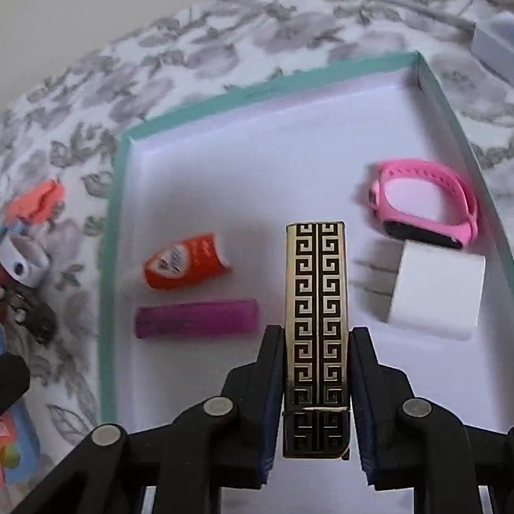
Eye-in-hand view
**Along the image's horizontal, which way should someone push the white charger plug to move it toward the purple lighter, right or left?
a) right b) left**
b) left

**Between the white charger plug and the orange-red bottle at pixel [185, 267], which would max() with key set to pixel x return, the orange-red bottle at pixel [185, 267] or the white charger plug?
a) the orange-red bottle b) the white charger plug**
b) the white charger plug

